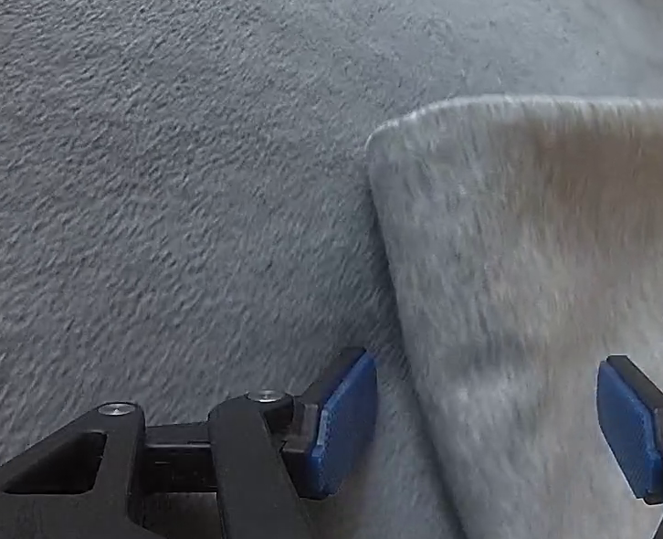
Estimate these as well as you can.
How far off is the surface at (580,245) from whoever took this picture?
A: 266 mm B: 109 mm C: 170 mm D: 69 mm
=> C: 170 mm
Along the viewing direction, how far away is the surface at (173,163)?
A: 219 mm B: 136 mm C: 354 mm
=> B: 136 mm
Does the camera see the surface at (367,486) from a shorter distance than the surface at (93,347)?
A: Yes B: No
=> B: No
